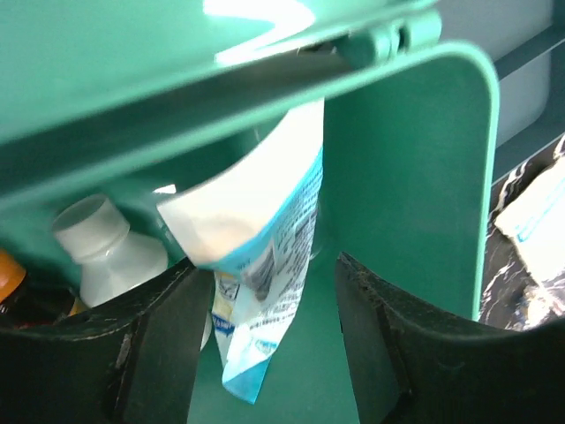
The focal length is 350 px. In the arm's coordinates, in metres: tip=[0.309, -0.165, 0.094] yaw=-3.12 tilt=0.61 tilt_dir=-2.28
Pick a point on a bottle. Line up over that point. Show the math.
Bottle: at (30, 304)
Going straight down, the gripper lands at: (271, 258)
Gap right in the picture ≈ -0.103 m
Gap up in the picture ≈ -0.024 m
Picture right, in the arm's axes = (cos(yaw), sin(yaw)) = (cos(-3.12), sin(-3.12)) = (-1.000, -0.022)
Picture up, in the arm's axes = (-sin(yaw), cos(yaw)) = (0.022, -1.000)
Move = gap right * picture right + gap up * picture up = -0.103 * (-1.000, -0.022) + (-0.024) * (0.022, -1.000) = (0.102, 0.026) m
New position = tip + move = (0.309, -0.165) + (0.102, 0.026) = (0.411, -0.139) m
Distance to move = sqrt(0.102^2 + 0.026^2) = 0.105 m
Lined up already (within 0.02 m)? 0.105 >= 0.02, so no
